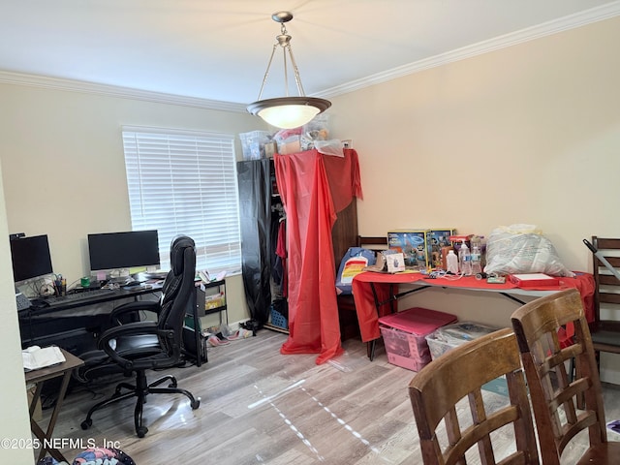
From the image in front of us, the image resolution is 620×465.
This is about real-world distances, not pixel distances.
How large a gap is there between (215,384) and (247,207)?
1.93 m

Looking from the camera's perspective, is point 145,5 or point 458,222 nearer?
point 145,5

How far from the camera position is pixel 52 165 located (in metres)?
3.38

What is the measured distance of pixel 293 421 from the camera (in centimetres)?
260

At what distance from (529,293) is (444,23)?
1844mm

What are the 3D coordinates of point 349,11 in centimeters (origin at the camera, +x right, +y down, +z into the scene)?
(24, -133, 245)

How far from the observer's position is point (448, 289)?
3594 mm

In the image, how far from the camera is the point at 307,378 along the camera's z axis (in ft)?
10.6

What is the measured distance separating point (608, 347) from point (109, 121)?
13.6ft

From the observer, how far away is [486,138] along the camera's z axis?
10.6ft

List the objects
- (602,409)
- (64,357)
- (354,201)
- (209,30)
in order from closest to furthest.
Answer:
1. (602,409)
2. (64,357)
3. (209,30)
4. (354,201)

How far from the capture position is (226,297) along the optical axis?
446cm

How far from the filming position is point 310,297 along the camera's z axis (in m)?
3.73

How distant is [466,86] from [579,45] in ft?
2.58

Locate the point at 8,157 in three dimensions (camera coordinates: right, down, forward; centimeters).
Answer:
(-235, -58, 317)

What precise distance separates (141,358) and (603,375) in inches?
123

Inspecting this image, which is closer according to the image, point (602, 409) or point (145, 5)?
point (602, 409)

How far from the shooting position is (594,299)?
2676 millimetres

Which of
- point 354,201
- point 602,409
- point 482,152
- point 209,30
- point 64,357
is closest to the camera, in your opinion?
point 602,409

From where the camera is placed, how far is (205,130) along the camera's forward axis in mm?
4398

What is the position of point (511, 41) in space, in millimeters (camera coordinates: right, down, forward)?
(1482, -1410, 3002)

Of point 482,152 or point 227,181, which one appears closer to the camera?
point 482,152

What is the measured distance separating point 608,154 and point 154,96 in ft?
12.4
